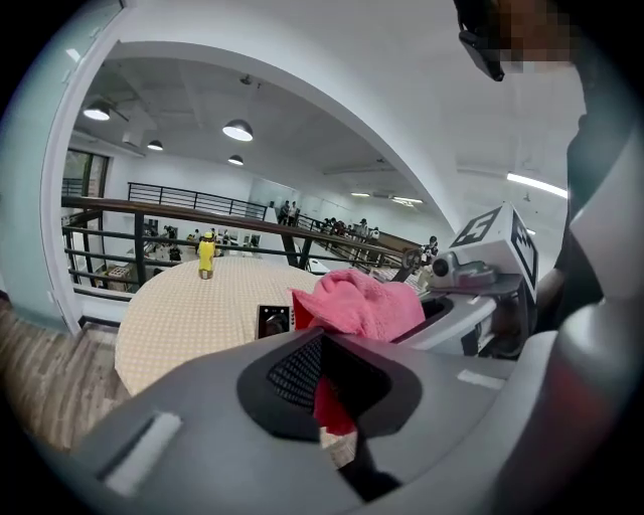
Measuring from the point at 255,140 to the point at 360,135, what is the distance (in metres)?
5.092

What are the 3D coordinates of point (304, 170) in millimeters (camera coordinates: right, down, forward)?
(-844, -4008, 6630)

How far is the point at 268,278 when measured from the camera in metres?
0.823

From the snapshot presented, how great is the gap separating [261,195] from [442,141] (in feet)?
22.601

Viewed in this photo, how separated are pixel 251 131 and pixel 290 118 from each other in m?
2.096

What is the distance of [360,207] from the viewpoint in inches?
285.38

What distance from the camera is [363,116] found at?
1.205 meters

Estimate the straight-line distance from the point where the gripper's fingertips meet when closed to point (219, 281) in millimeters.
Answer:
735

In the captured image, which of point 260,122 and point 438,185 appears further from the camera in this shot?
point 260,122

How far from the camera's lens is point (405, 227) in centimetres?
633.8

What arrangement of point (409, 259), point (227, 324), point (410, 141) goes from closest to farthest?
1. point (227, 324)
2. point (409, 259)
3. point (410, 141)

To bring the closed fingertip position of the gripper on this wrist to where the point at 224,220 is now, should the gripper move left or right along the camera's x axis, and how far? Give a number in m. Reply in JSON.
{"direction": "left", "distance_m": 0.715}

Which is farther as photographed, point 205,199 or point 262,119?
point 205,199

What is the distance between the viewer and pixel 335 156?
512.4 cm

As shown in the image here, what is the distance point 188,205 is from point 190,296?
7.197 metres

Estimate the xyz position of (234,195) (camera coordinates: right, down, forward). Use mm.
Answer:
(-3850, -2619, 5920)

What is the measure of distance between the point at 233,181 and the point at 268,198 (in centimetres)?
173.0

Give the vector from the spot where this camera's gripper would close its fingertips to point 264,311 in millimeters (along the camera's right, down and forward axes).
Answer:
(-179, 114, 307)

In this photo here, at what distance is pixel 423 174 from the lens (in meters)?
2.118

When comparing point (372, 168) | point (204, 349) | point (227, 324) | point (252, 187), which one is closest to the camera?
point (204, 349)

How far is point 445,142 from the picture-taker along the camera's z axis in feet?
7.343

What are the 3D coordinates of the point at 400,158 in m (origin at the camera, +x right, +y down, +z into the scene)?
(1.037, -1.273, 1.670)

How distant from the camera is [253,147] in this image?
496.4 centimetres

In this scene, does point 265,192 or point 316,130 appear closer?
point 316,130

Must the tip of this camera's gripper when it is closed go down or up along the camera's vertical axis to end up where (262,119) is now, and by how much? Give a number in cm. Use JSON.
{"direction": "up", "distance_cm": 405.3}

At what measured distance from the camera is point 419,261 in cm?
106.4

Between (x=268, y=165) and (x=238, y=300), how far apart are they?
678.6 centimetres
